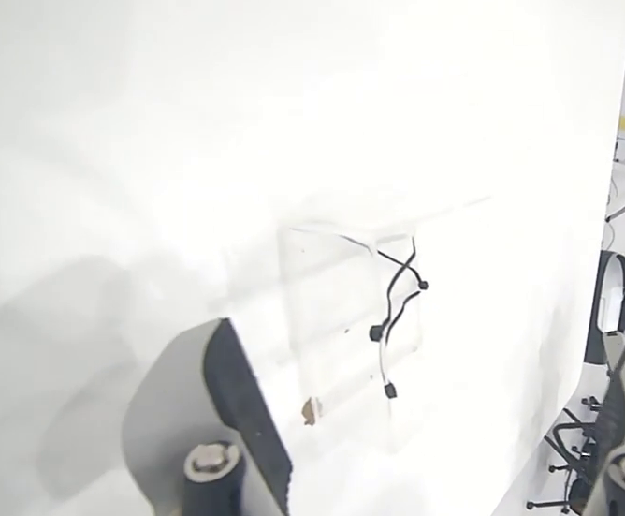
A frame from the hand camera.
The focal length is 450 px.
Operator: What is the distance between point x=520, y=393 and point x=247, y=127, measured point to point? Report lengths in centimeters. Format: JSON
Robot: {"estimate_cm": 38.1}
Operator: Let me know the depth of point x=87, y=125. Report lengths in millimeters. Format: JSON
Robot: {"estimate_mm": 131}
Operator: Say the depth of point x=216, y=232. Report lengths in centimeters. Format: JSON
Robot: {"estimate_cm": 15.9}
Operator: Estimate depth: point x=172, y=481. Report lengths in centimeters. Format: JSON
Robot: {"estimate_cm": 8.9}
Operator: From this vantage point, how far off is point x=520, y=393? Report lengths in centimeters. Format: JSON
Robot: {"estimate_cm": 41.3}
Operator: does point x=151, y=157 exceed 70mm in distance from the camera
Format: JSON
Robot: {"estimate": true}
